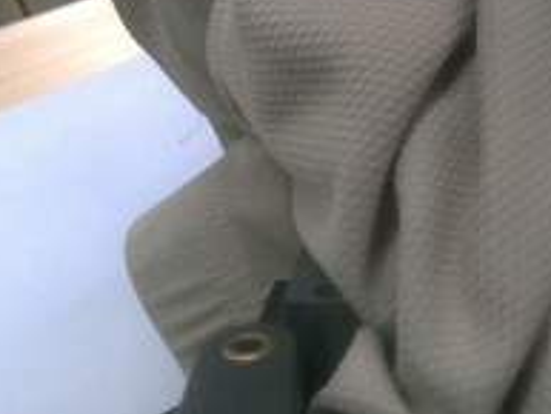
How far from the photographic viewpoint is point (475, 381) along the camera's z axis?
0.07 m

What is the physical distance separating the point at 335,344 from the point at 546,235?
0.099 ft

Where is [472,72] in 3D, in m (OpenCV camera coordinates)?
(0.024, -0.017, 0.074)

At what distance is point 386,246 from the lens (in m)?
0.08

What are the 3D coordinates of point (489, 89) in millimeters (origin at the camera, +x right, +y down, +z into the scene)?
(25, -14, 69)

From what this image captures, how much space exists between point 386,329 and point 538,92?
0.03m

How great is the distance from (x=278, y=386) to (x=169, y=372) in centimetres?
13.5

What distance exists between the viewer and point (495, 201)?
0.07 m

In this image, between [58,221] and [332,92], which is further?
[58,221]

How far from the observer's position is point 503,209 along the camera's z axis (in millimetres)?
65

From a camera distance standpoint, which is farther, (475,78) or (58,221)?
(58,221)

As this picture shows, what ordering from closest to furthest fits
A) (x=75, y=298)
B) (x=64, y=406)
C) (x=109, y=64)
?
(x=64, y=406) → (x=75, y=298) → (x=109, y=64)

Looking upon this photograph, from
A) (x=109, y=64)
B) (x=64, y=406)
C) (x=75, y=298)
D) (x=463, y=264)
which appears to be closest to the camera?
(x=463, y=264)

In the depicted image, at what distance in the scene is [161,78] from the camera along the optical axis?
288 millimetres

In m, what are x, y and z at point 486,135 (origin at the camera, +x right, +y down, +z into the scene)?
(0.024, -0.008, 0.069)

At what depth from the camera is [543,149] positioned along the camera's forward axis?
67 mm

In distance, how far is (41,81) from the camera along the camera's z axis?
1.074ft

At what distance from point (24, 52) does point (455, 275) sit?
1.063ft

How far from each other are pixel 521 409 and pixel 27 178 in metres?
0.23

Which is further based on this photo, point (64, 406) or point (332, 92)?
point (64, 406)

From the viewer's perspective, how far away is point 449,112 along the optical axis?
73 millimetres

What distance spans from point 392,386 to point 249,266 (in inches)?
1.69

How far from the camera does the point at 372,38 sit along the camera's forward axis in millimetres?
72
